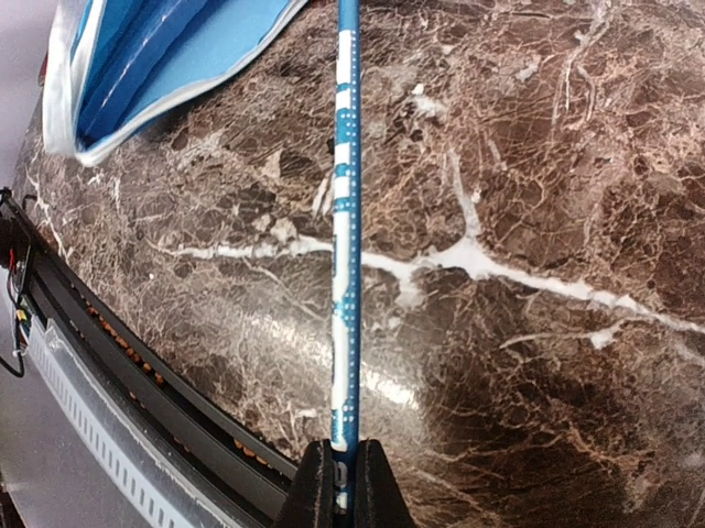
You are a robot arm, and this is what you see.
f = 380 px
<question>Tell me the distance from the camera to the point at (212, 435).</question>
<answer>The point at (212, 435) sits about 181 mm away.</answer>
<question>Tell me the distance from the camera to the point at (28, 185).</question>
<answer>The point at (28, 185) sits about 385 mm away.</answer>
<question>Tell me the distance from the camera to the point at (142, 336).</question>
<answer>The point at (142, 336) sits about 215 mm away.</answer>
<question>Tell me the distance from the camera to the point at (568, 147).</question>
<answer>The point at (568, 147) sits about 120 mm away.</answer>
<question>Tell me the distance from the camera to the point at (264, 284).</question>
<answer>The point at (264, 284) sits about 174 mm away.</answer>
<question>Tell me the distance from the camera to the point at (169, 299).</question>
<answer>The point at (169, 299) sits about 205 mm away.</answer>
